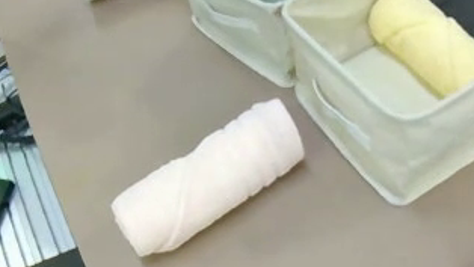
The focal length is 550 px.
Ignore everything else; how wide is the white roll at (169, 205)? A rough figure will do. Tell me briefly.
Maybe 7 centimetres.
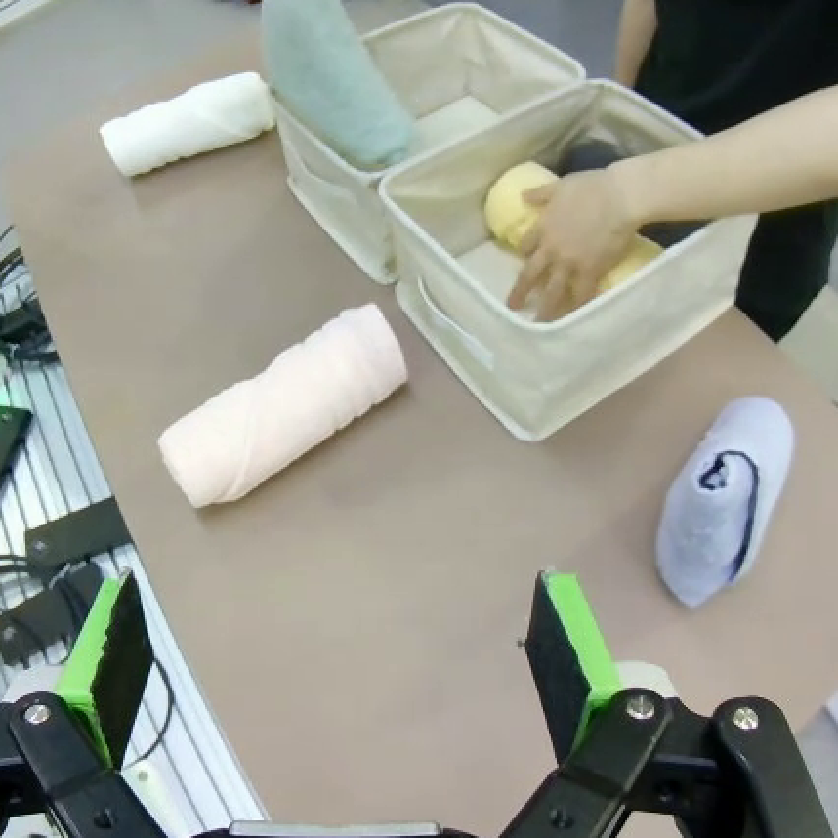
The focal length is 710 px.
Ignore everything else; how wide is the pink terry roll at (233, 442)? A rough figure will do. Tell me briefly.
Maybe 7 centimetres.
